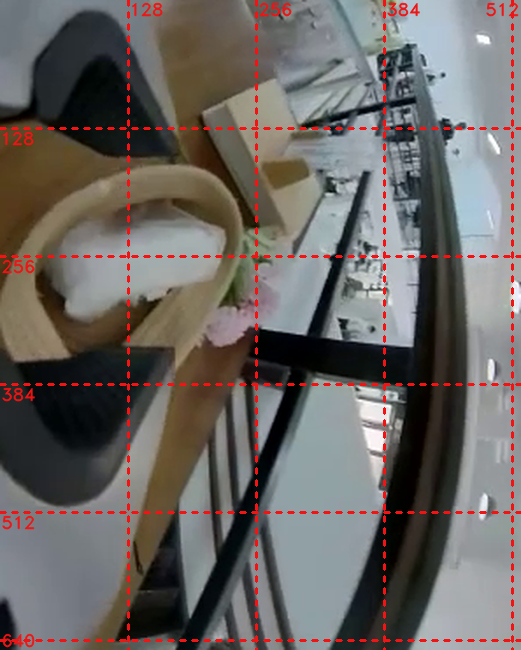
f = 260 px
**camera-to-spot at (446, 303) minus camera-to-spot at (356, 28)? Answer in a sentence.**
That's about -0.339m.

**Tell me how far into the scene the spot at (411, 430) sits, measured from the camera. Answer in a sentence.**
Its depth is about 0.282m.

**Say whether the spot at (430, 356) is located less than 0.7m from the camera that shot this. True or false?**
true

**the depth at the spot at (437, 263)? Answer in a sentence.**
I'd estimate 0.358m.

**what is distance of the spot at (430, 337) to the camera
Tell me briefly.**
Approximately 0.316m.

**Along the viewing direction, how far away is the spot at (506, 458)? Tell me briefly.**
Close to 3.901m.

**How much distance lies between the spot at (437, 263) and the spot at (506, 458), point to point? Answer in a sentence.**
I get 6.394m.

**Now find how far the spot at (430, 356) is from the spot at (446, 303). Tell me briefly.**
Approximately 0.086m.

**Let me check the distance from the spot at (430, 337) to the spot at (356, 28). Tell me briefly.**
1.382m

